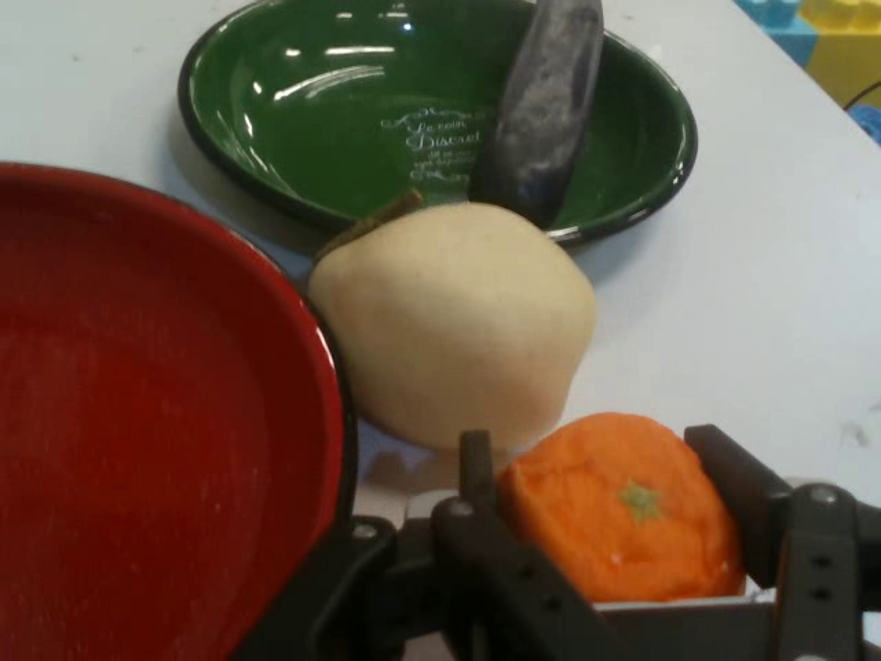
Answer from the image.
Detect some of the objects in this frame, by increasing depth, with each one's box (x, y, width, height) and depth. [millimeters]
1. cream-coloured fruit: [310, 204, 285, 244], 218 mm
2. red bowl: [0, 164, 355, 497], 252 mm
3. dark grey elongated object: [468, 0, 136, 227], 328 mm
4. green oval dish: [179, 0, 519, 244], 400 mm
5. blue plastic block: [764, 18, 54, 49], 1163 mm
6. yellow plastic block: [807, 29, 74, 77], 1212 mm

